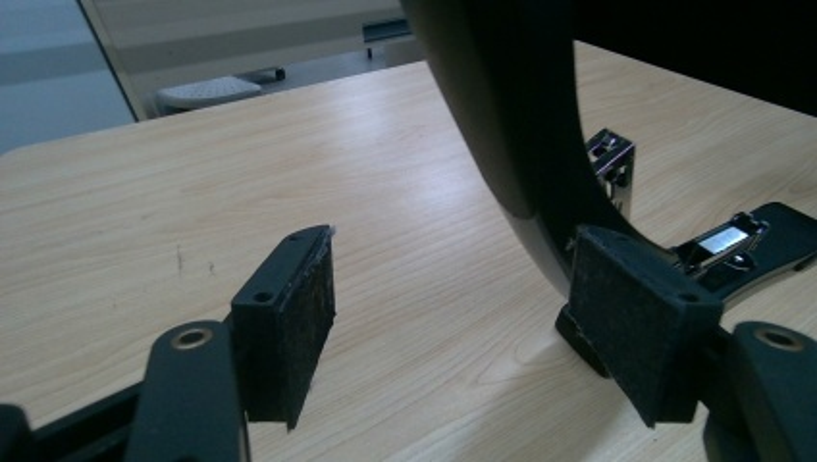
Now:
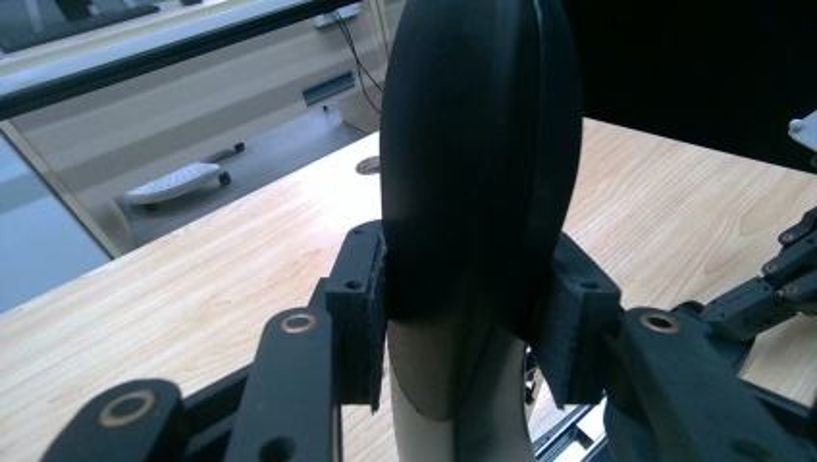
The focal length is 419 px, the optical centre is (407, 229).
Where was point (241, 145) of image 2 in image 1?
[283, 73]
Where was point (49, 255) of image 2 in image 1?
[94, 129]
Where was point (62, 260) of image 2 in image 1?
hidden
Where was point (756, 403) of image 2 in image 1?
on the gripper
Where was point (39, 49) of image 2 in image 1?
out of view
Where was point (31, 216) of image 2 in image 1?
[86, 86]
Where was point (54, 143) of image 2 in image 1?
[121, 19]
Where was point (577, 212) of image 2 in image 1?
[666, 137]
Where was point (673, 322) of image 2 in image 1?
on the gripper
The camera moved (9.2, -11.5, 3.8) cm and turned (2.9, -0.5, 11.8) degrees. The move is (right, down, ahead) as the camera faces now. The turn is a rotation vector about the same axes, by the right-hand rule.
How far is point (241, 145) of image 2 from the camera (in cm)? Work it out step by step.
Same point in image 1: (283, 73)
Lens distortion: small
Without the rotation = (283, 73) rotated by (-2.9, 0.5, -11.8) degrees = (262, 125)
Parallax in x = 262 - 241 = 21 px
Pixels from centre = 262 - 407 = -145 px
Depth = (focal length · move right - pixels from centre · move ahead) / parallax = (419 · 9.2 - (-145) · 3.8) / 21 = (3854.8 - (-551)) / 21 = 4405.8 / 21 = 209.8 cm
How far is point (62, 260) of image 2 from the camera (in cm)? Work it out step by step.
Same point in image 1: hidden, so can't triangulate
Depth by eye ≈ 121.8 cm
